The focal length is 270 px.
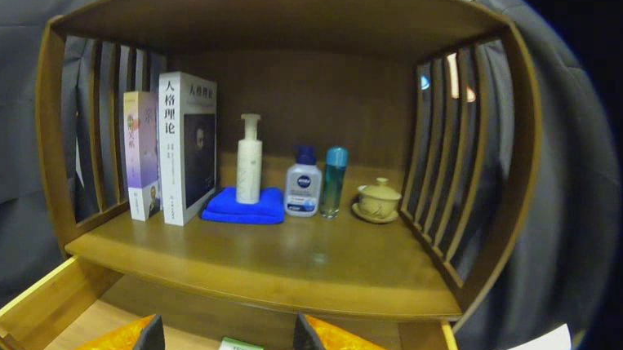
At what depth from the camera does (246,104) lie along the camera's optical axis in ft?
1.717

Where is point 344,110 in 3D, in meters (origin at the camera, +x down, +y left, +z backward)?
(-0.149, -0.071, -0.527)

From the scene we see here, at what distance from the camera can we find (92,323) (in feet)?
0.681

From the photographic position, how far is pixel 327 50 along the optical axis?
0.492m

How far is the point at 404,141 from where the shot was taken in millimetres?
535

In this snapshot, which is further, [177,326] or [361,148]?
[361,148]

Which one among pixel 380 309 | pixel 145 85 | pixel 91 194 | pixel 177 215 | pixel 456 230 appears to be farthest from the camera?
pixel 91 194

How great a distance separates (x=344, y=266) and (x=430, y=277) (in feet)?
0.399

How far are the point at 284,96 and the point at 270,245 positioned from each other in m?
0.339

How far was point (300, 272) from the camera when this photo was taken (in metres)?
0.290

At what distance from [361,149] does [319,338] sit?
1.556ft

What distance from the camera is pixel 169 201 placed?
35.4 cm

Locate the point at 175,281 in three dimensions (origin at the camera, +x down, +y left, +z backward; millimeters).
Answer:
(127, 139, -233)

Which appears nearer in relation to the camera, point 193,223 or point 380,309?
point 380,309

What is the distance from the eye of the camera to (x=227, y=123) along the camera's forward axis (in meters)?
0.528

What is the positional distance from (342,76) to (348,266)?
406mm

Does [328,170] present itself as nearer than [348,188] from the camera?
Yes

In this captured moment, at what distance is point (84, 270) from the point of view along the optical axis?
24.4 centimetres

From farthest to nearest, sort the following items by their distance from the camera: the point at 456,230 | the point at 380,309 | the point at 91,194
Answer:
1. the point at 91,194
2. the point at 456,230
3. the point at 380,309

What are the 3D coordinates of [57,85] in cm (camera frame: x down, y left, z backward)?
(-15.7, 30.0, -20.7)

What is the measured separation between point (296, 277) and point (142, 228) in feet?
0.814

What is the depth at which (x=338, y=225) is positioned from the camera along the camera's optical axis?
0.440 m

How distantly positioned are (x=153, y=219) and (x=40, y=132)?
24.3 cm
